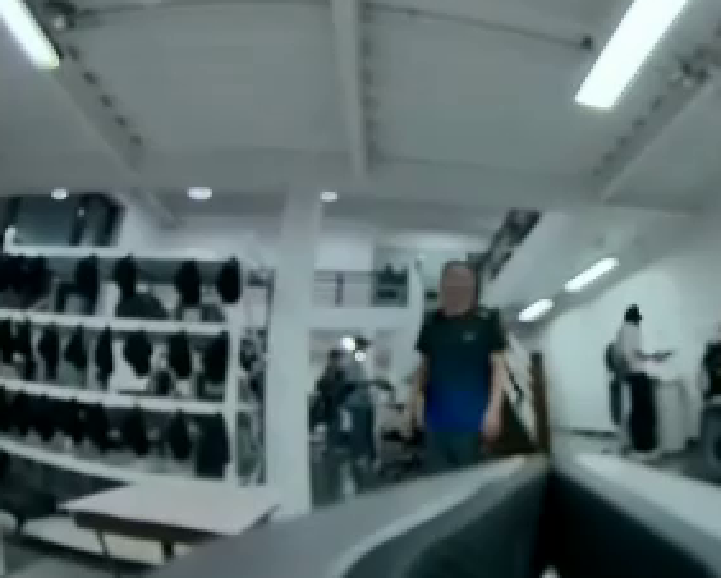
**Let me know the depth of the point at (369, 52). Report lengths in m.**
2.082 m

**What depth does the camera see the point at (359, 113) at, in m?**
2.343 m

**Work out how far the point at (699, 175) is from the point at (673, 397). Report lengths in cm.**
221.7 cm

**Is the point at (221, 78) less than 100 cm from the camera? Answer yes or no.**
No

